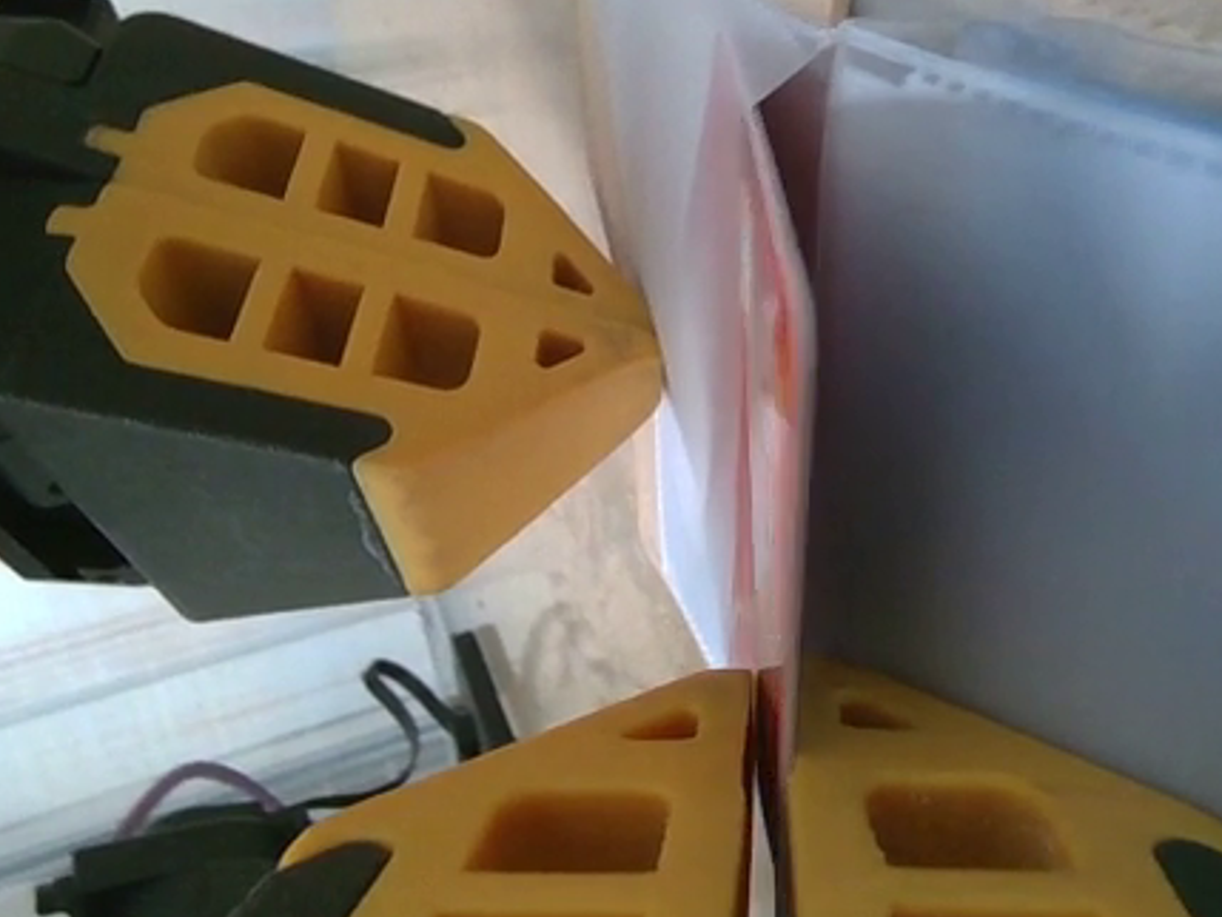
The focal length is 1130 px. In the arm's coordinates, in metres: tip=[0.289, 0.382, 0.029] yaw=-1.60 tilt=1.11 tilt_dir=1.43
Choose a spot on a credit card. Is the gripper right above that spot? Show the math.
Credit card: at (776, 346)
Going straight down, the gripper lands at: (890, 674)
Gap right in the image ~ -0.006 m
Gap up in the image ~ 0.031 m
Image right, in the arm's axes = (cos(yaw), sin(yaw)) = (cos(-1.60), sin(-1.60)) = (-0.029, -1.000)
Image up, in the arm's axes = (-sin(yaw), cos(yaw)) = (1.000, -0.029)
Move = gap right * image right + gap up * image up = -0.006 * (-0.029, -1.000) + 0.031 * (1.000, -0.029) = (0.031, 0.005) m
Target = tip + move = (0.289, 0.382) + (0.031, 0.005) = (0.320, 0.387) m
Length of the move = sqrt(0.031**2 + 0.005**2) = 0.031 m
Lined up (within 0.02 m)? 0.031 >= 0.02, so no
